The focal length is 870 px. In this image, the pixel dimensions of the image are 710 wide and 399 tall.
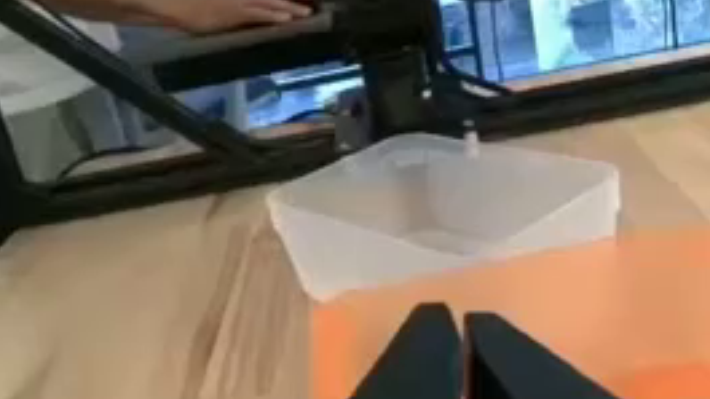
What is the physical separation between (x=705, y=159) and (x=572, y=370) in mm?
592

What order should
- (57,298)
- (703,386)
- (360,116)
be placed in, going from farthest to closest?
1. (360,116)
2. (57,298)
3. (703,386)

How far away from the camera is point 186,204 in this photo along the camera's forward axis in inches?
30.03

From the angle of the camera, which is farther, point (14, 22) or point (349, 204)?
point (14, 22)

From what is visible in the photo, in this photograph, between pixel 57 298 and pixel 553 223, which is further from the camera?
pixel 57 298

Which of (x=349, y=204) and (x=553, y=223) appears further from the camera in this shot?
(x=349, y=204)

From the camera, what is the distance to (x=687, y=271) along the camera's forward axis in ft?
1.25

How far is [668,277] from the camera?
15.19 inches

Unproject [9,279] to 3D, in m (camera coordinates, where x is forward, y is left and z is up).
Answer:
(0.682, 0.266, -0.062)

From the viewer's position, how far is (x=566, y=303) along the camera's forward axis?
0.39 meters

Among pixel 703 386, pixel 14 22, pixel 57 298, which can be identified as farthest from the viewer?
pixel 14 22

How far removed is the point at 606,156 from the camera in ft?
2.20

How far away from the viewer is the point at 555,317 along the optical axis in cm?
39.2

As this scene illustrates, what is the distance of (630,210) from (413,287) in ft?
0.80

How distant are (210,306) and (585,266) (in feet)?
0.87

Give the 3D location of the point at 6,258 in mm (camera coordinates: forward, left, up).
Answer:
(730, 287, -49)

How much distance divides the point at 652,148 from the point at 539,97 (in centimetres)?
15.4

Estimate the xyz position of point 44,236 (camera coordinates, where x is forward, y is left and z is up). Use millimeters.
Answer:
(761, 267, -32)

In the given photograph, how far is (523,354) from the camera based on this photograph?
0.292 feet

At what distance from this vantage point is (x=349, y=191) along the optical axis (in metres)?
0.57

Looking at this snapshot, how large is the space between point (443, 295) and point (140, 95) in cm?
43.7

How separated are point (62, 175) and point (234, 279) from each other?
1.225 ft

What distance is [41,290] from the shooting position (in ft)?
2.11
